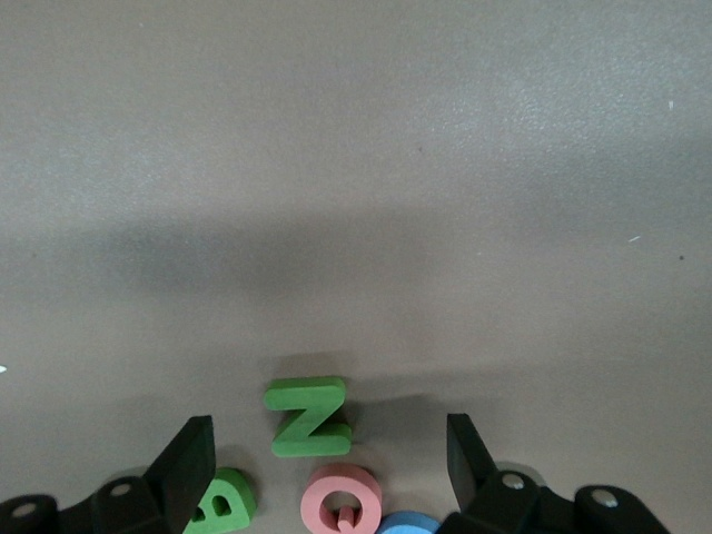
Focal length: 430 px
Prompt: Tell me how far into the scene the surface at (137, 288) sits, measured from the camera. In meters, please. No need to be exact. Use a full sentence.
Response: The camera sees the surface at (137, 288) at a depth of 0.17 m.

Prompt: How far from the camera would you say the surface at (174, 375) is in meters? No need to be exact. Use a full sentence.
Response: The camera depth at the surface at (174, 375) is 0.18 m.

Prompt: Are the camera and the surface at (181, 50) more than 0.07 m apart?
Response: Yep.

